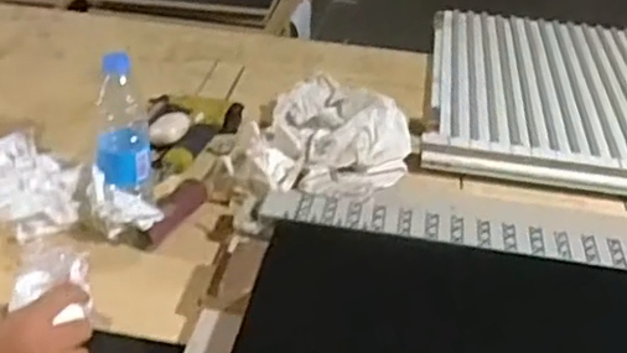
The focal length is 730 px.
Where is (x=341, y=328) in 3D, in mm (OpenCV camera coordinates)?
(30, 164, 800)

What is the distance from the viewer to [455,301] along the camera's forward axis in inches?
30.45

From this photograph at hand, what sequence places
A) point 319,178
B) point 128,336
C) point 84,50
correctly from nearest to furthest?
point 128,336, point 319,178, point 84,50

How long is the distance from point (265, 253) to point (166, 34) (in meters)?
0.767

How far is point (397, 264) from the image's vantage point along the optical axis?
80.1cm

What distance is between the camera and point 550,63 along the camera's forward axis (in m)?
1.352

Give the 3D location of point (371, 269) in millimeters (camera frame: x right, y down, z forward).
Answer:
(63, 101, 802)

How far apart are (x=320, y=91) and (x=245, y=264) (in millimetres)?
463

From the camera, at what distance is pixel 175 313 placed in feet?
2.690

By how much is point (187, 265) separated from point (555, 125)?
626 mm

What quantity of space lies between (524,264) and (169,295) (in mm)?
399

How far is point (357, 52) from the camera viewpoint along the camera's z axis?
1.371m

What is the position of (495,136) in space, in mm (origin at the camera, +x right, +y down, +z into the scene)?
(278, -61, 1116)

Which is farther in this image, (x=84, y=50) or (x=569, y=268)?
(x=84, y=50)

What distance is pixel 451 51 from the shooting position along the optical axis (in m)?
1.366

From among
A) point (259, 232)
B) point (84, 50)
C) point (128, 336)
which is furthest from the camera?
point (84, 50)

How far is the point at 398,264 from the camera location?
80.1 centimetres

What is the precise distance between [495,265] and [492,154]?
277mm

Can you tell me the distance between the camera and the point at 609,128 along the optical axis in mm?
1167

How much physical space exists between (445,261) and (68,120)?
64.8cm

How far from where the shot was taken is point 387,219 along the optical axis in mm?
874

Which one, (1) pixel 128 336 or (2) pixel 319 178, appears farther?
(2) pixel 319 178

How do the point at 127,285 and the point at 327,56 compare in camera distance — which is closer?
the point at 127,285
